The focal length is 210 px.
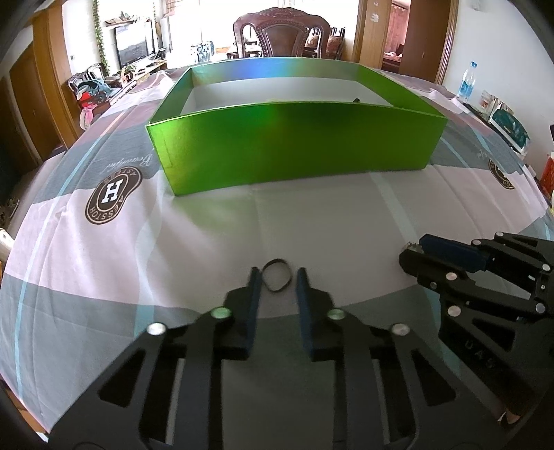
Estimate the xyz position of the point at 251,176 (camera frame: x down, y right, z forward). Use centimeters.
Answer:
(-3.6, -2.1, 17.4)

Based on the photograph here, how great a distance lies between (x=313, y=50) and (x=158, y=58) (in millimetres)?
3596

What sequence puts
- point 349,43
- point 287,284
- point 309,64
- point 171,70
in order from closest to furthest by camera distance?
point 287,284 < point 309,64 < point 171,70 < point 349,43

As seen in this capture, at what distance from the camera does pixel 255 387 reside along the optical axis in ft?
0.295

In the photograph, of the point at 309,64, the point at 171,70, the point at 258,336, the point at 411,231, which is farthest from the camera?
the point at 171,70

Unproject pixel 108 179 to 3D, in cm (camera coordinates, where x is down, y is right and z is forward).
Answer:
(-4.7, -20.1, 19.1)

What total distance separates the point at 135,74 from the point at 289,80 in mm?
4111

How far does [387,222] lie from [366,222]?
21 millimetres

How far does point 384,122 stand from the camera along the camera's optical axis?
0.150 meters

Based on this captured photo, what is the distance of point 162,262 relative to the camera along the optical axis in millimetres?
135

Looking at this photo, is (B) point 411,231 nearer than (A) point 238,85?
Yes

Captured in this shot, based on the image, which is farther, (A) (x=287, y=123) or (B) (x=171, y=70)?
(B) (x=171, y=70)

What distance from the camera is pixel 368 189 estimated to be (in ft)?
0.602

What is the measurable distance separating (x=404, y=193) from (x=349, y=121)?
0.309ft

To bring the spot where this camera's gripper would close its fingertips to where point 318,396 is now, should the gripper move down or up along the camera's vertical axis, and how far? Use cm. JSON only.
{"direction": "down", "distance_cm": 6.4}

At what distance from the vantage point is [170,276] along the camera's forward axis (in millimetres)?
129

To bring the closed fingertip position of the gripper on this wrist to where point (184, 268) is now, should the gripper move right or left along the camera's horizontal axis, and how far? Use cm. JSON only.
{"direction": "left", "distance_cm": 6.3}

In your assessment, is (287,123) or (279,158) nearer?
(287,123)

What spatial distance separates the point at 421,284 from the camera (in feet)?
0.351

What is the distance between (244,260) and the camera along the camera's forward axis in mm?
139

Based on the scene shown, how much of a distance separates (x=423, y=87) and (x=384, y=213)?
76.8 centimetres

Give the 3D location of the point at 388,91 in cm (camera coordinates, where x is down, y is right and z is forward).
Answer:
(-17.9, 15.6, 23.0)

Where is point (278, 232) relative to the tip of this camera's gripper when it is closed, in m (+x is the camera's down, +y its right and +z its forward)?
(-0.025, 0.001, 0.023)

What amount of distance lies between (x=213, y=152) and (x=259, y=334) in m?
0.127

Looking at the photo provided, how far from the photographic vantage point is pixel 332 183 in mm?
186

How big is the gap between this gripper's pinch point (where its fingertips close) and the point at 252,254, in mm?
23

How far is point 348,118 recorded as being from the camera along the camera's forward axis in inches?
5.66
